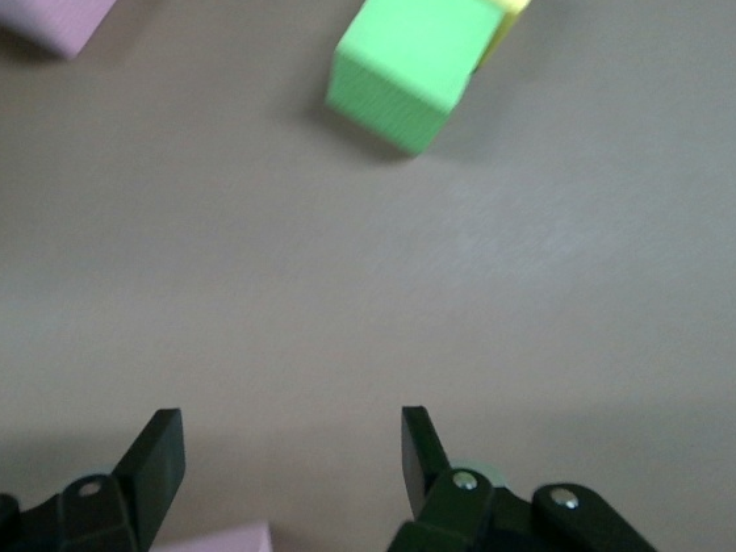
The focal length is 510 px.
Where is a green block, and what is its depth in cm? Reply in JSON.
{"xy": [412, 46], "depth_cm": 23.2}
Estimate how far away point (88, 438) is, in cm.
25.2
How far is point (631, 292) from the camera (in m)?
0.278
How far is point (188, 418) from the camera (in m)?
0.256
